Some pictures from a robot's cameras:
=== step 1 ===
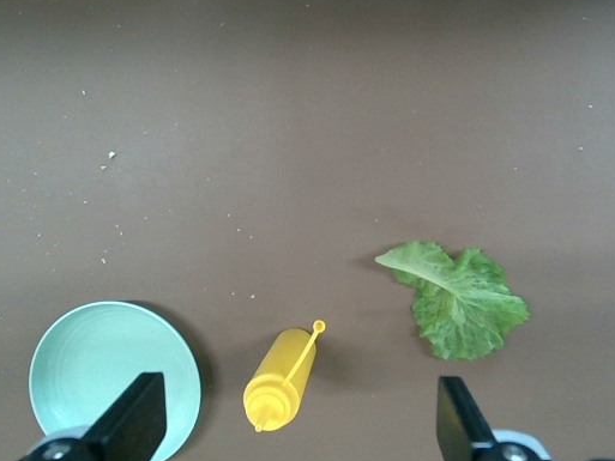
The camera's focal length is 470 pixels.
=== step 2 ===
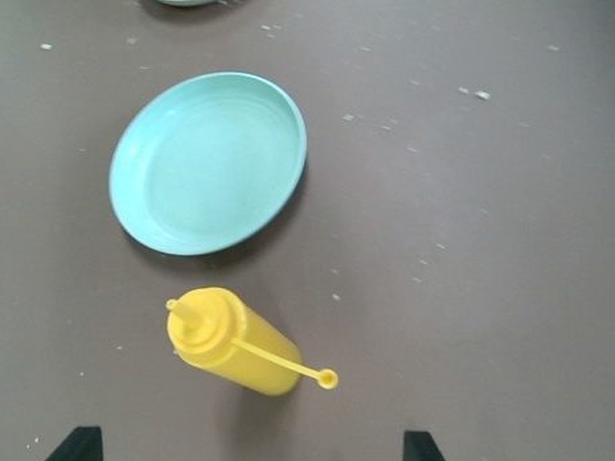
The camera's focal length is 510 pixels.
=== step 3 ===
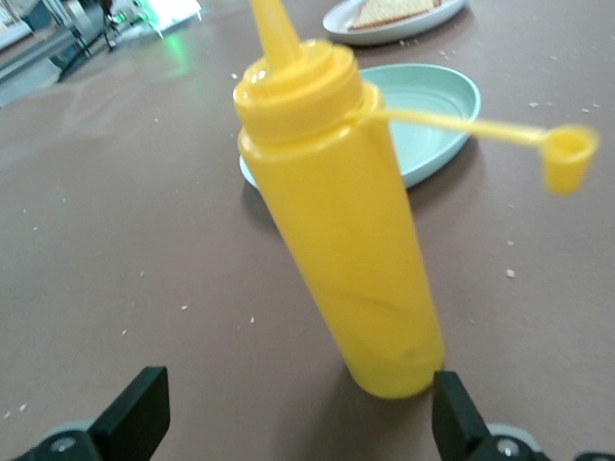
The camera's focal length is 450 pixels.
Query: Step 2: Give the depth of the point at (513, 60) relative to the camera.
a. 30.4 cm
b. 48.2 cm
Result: b. 48.2 cm
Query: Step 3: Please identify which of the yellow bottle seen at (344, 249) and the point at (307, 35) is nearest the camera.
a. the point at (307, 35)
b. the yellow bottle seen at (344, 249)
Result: b. the yellow bottle seen at (344, 249)
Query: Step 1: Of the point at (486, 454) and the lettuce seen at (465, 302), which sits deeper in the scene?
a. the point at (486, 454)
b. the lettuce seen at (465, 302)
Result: b. the lettuce seen at (465, 302)
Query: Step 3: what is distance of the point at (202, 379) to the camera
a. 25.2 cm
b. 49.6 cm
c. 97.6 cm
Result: a. 25.2 cm
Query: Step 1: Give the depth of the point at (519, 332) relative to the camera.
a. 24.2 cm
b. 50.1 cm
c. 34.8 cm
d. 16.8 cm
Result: b. 50.1 cm
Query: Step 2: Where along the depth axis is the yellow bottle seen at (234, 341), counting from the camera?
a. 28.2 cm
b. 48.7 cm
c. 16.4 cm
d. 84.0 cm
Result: a. 28.2 cm
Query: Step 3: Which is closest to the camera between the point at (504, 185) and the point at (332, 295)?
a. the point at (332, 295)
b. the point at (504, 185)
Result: a. the point at (332, 295)
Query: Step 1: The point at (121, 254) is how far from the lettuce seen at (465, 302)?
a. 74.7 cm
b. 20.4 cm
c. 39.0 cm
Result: c. 39.0 cm
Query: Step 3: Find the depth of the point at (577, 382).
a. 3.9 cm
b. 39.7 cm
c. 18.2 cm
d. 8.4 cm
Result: c. 18.2 cm
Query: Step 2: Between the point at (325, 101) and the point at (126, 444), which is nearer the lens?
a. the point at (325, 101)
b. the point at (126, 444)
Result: b. the point at (126, 444)
